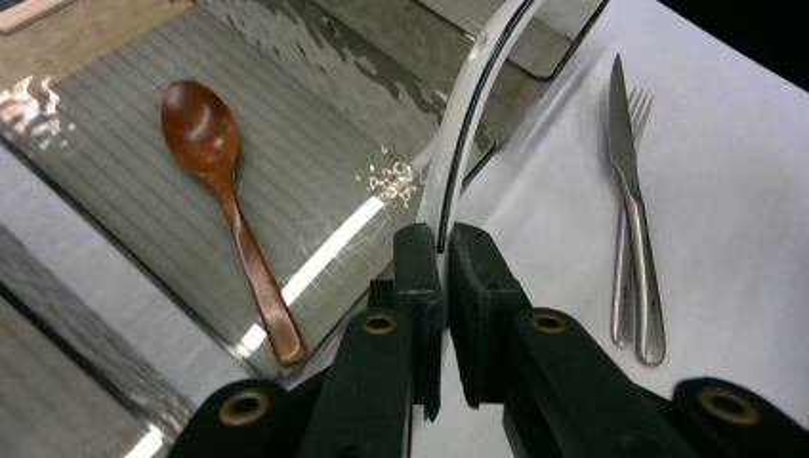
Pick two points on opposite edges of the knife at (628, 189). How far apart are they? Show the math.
True size ~ 21.8 cm
Edges: (612, 66), (653, 365)
Apparent size = sqrt((653 - 612)**2 + (365 - 66)**2) = 302 px
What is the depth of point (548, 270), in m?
0.268
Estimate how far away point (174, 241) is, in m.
0.232
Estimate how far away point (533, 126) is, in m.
0.312
